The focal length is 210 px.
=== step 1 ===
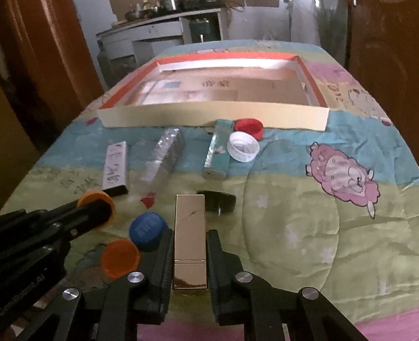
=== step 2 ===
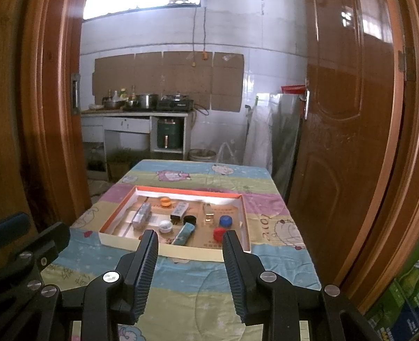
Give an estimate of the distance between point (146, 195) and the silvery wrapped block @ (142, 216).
0.134 metres.
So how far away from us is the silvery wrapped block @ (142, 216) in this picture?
0.461 metres.
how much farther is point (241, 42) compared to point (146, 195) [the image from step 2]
1.470 metres.
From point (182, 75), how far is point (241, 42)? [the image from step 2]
0.754 metres.
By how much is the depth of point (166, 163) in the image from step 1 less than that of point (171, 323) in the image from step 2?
0.048 metres.
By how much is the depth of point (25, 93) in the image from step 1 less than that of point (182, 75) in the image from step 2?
1.957 metres.
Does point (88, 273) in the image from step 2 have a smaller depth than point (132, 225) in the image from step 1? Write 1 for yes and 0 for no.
0
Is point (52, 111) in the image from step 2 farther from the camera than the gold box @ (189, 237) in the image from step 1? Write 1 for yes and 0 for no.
1
